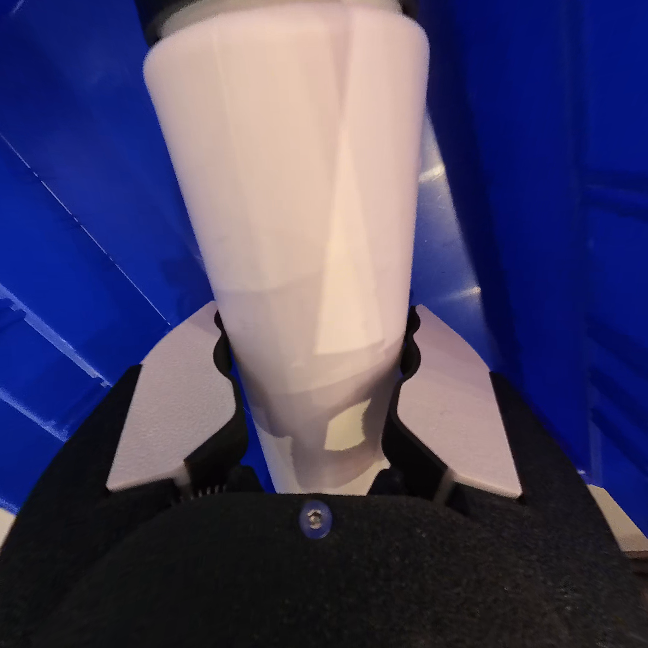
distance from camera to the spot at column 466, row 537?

around 4.9 cm

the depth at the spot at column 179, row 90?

around 5.9 cm

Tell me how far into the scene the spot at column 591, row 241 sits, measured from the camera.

around 7.9 cm

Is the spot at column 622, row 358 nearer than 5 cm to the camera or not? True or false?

false

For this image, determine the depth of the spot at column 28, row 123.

around 12.1 cm

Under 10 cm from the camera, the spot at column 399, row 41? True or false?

true

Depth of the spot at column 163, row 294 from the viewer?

around 16.4 cm

